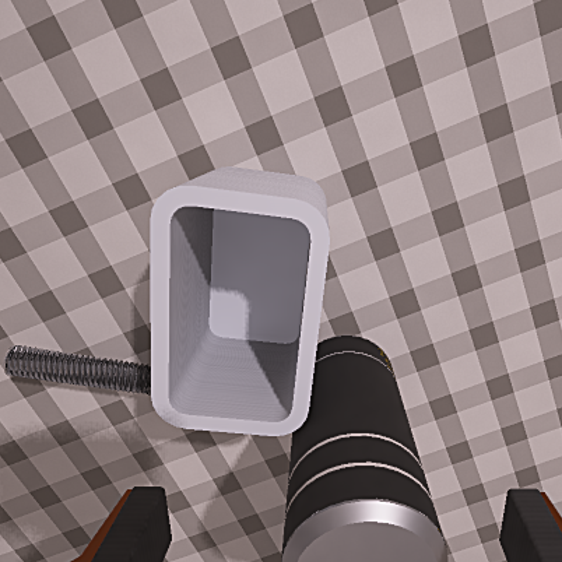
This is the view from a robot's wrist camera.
* **the bolt side relative to gripper (left/right):** left
* **fingertips to the can along approach axis (cm):** 0.5
* **Own-frame vertical end effector shift toward the spot at (x=217, y=558):** down
* **sideways offset of the bin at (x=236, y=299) from fingertips (cm):** left: 5.2
* **L/R offset from the fingertips to the can (cm):** right: 0.7
* **the spot at (x=243, y=271) left-right relation to gripper:** left
